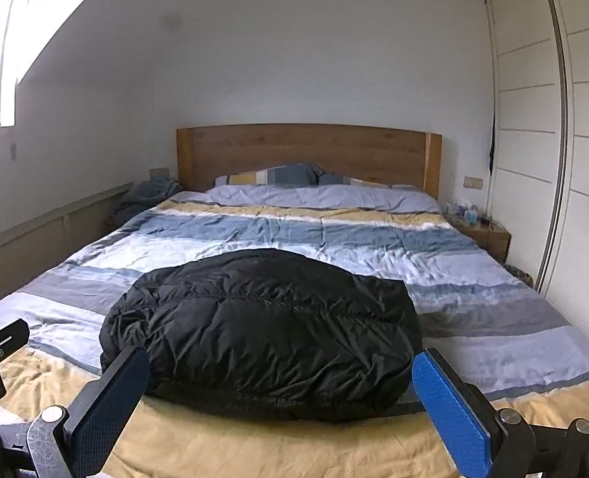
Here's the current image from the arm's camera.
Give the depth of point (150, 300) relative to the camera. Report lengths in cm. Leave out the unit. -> 51.5
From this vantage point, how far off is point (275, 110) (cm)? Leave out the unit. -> 200.9
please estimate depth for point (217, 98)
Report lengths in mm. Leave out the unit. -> 2000
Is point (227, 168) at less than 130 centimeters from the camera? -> Nope.
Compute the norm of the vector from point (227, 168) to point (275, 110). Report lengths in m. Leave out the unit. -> 0.526
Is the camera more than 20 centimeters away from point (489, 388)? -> Yep.
